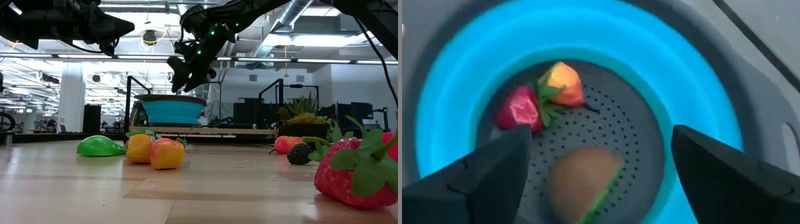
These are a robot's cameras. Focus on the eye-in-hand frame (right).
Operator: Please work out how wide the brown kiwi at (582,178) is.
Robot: Around 5.1 cm, I'd say.
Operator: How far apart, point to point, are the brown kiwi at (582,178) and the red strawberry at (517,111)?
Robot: Straight line: 6.2 cm.
